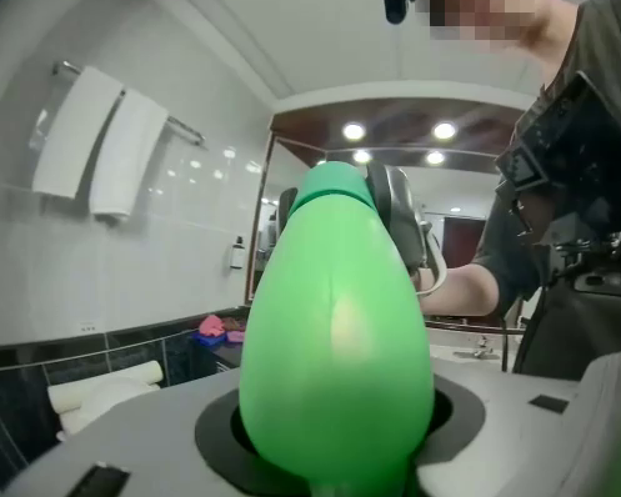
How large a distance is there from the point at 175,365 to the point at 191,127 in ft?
3.22

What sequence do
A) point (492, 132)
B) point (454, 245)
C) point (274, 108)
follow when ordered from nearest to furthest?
1. point (492, 132)
2. point (274, 108)
3. point (454, 245)

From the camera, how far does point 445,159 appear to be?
38.44 inches

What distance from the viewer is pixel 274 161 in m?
1.16

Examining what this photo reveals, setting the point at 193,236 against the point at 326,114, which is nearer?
the point at 193,236

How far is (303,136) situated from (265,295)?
1.28 m

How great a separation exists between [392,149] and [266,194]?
835 millimetres

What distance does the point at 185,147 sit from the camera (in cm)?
66.7

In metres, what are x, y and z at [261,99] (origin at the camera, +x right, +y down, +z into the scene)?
(-0.312, -0.887, 0.963)

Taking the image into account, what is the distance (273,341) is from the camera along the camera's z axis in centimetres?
5.6

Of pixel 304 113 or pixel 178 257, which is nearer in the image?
pixel 178 257

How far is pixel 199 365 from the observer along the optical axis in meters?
0.71

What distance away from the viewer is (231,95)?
2.583ft

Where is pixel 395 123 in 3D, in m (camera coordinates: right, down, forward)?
(0.436, -0.687, 0.847)

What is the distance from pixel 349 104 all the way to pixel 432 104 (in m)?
0.44

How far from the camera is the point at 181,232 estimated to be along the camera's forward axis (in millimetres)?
716

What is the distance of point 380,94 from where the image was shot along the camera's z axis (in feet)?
2.60

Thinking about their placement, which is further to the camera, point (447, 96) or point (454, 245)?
point (454, 245)

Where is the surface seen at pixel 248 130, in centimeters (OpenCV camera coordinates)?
(-35.4, -64.4, 93.7)

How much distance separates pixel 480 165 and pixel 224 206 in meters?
1.57

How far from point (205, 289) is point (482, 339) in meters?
1.47

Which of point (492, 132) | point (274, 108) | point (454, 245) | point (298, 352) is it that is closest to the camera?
point (298, 352)

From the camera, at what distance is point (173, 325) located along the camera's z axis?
0.68 m
